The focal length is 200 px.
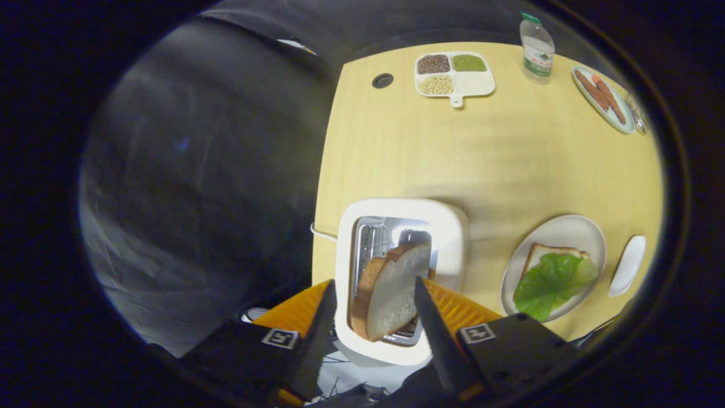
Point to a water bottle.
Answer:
[536,49]

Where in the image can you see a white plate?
(566, 230)

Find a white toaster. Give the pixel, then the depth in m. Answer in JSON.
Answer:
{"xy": [450, 223], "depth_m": 0.149}

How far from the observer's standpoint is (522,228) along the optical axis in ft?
0.768

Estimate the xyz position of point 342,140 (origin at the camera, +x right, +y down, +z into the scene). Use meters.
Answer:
(-0.048, -0.168, 0.440)

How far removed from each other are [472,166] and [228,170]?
0.579 meters

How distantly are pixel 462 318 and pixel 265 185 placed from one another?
2.007 feet

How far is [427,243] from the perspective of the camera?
0.542 ft

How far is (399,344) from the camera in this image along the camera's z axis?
0.164m

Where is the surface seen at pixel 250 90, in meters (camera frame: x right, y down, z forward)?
(-0.322, -0.365, 0.409)

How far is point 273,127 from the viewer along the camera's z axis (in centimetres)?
51.9

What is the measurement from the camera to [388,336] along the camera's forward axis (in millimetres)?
173

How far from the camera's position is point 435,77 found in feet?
1.001

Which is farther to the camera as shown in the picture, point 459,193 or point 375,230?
point 459,193

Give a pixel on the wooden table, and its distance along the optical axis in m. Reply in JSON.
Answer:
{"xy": [469, 156], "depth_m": 0.289}

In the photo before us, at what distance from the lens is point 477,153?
280 millimetres

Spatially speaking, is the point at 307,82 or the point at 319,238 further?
the point at 307,82

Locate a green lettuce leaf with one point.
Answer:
(551, 281)

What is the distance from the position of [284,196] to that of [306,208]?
10.8 cm

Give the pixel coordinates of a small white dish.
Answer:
[628,264]

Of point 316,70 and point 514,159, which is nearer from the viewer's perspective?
point 514,159

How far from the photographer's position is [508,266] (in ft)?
0.735

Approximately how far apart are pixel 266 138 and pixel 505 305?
71.5 cm
